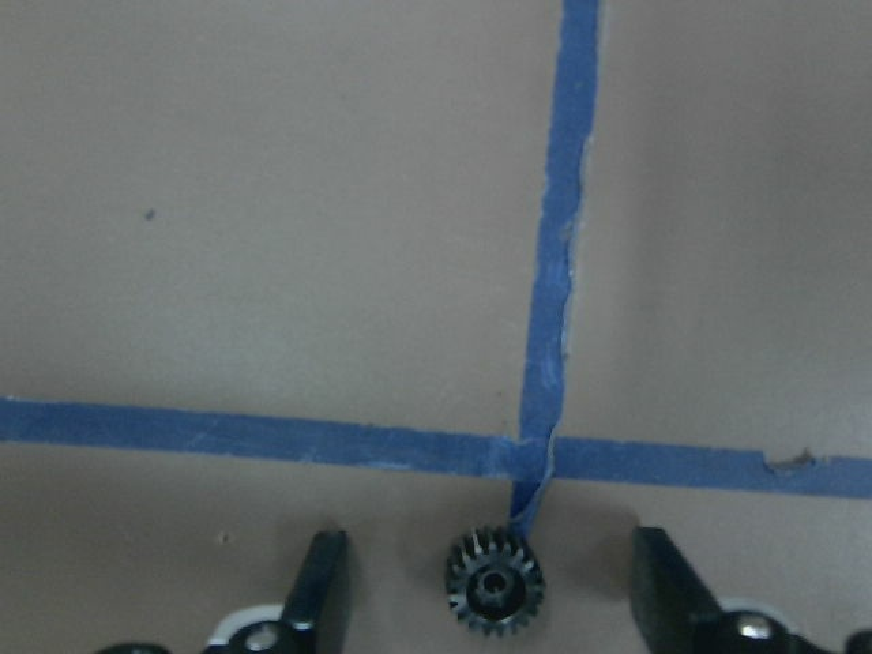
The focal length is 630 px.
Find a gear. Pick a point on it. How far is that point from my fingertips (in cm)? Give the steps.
Where the fingertips would meet: pixel (488, 556), depth ≈ 16.0 cm
Gear: pixel (495, 585), depth ≈ 14.3 cm
Ahead = object depth - fingertip depth = 14.3 - 16.0 = -1.7 cm
Right of the fingertips ≈ 0.0 cm
Down from the fingertips ≈ 0.1 cm
Straight-line distance = sqrt(ahead^2 + right^2 + down^2) = sqrt((-1.7)^2 + 0.0^2 + 0.1^2) = 1.7 cm
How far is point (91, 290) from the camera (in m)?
0.142
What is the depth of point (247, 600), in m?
0.148
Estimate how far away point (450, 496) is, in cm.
14.8
